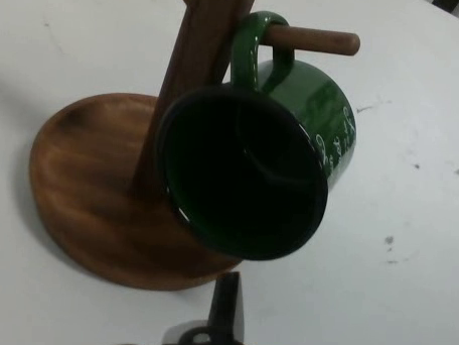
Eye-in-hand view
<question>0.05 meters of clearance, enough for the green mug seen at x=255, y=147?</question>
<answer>No.</answer>
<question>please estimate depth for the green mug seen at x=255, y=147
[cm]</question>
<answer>36.3 centimeters.</answer>
